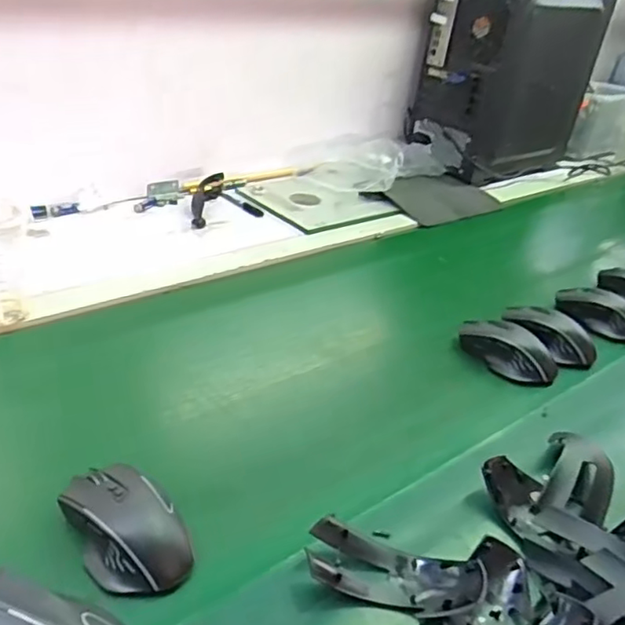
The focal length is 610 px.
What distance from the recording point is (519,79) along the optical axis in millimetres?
1173

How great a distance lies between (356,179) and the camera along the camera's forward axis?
116.7 cm

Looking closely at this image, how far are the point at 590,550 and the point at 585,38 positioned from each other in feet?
3.608

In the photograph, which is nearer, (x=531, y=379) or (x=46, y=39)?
(x=531, y=379)

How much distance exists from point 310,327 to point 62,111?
1.672ft

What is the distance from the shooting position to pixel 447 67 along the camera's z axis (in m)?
1.216

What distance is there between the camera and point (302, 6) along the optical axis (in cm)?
102.7

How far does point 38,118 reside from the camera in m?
0.868

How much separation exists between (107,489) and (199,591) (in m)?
0.100

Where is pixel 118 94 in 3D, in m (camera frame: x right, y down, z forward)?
(-0.297, -0.334, 0.911)

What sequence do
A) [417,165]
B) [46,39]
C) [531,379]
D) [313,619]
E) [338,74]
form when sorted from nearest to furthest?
[313,619]
[531,379]
[46,39]
[338,74]
[417,165]

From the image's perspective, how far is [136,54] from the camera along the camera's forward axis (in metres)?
0.899

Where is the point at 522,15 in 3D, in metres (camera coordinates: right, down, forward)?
(0.367, -0.522, 1.090)

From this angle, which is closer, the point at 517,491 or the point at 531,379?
the point at 517,491

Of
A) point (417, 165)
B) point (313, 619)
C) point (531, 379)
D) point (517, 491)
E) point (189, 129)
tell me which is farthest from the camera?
point (417, 165)

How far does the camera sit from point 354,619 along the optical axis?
428 mm

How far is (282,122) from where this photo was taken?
1.128m

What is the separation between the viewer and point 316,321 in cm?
74.9

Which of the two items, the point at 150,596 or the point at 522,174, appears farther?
the point at 522,174

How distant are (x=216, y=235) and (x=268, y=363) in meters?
0.315

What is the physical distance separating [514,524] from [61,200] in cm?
77.1

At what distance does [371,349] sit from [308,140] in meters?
0.607

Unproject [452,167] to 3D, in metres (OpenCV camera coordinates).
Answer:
(0.283, -0.294, 1.253)
